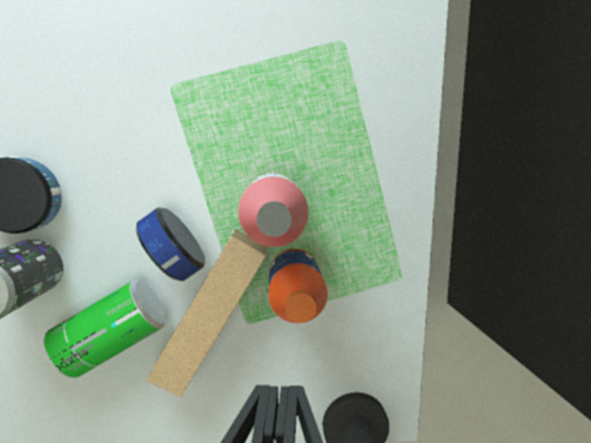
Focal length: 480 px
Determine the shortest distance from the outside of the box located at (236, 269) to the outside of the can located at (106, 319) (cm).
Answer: Approximately 1.4cm.
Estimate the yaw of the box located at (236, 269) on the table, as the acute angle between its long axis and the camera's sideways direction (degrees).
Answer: Approximately 59°.
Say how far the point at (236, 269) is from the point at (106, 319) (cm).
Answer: Approximately 15.4cm.
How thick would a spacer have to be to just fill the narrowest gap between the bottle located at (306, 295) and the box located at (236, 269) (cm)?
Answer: Approximately 1.5cm.
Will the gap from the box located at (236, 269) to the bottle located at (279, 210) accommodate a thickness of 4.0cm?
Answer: Nope.
